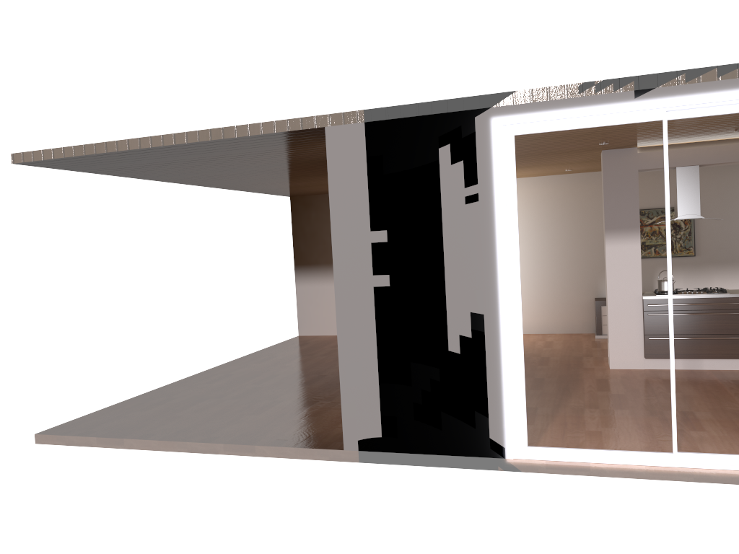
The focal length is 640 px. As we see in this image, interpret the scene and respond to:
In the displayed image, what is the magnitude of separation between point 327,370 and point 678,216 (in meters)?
4.89

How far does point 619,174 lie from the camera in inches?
306

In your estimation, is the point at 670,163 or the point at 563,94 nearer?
the point at 563,94

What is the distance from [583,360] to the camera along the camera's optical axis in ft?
28.2

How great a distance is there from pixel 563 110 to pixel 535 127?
0.74 feet

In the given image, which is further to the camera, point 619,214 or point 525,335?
point 525,335

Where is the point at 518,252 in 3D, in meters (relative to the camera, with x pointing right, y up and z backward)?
(1.13, 0.19, -4.86)

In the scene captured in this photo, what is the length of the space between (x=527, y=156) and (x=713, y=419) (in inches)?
150

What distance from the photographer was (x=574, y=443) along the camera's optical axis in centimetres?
525

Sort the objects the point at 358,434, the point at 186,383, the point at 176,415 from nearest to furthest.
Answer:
the point at 358,434 → the point at 176,415 → the point at 186,383

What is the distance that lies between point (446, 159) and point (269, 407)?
11.5 ft

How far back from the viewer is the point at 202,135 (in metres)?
5.61

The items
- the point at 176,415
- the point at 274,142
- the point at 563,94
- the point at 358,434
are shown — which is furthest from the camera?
the point at 176,415

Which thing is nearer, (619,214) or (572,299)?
(619,214)

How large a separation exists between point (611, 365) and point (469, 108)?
4.49 metres

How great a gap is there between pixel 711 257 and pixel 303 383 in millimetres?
6792

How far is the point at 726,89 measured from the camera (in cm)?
434

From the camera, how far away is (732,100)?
4349 millimetres

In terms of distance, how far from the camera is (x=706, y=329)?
752cm

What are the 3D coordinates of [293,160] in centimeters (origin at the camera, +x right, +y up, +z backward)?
(-85, 131, -718)

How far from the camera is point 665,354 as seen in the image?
767 cm

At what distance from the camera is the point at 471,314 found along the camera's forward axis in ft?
16.3

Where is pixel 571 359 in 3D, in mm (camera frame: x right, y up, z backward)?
(2748, -1122, -8687)
